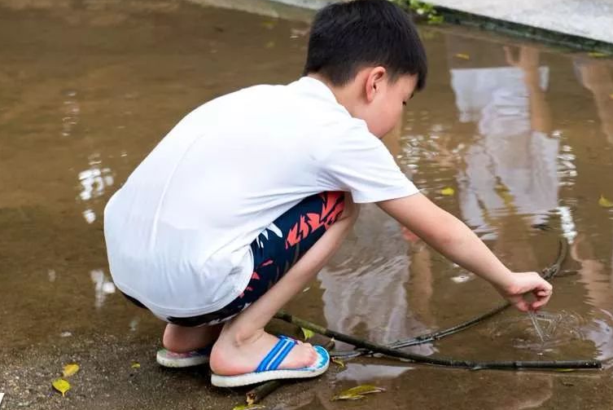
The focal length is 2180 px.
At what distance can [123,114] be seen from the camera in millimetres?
8088

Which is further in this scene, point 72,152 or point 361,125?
point 72,152

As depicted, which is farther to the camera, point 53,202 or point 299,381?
point 53,202

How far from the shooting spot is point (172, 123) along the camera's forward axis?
25.9ft

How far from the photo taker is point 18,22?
33.5ft

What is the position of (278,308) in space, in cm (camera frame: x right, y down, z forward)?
(-7, 24, 500)

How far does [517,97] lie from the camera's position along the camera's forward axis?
831 cm

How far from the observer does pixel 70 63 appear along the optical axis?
914cm

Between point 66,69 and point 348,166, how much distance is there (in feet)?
14.8

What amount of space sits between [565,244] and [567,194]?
23.8 inches

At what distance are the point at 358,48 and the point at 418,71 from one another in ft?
0.67

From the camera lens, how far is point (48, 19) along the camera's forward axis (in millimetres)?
10294

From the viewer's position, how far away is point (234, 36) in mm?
9767

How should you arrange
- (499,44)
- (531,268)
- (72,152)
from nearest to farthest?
(531,268)
(72,152)
(499,44)

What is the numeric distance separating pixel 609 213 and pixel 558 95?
1812mm

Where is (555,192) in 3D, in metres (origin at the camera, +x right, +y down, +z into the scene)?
(0.78, -0.04, 6.82)

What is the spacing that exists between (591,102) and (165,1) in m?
3.30

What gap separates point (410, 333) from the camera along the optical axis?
5.41m

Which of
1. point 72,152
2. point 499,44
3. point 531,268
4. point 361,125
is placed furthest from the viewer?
point 499,44

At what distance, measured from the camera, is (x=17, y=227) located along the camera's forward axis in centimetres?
644

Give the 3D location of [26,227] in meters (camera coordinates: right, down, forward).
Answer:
(-0.82, 0.07, 6.44)

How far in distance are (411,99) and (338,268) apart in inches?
90.5

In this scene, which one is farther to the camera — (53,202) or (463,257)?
(53,202)
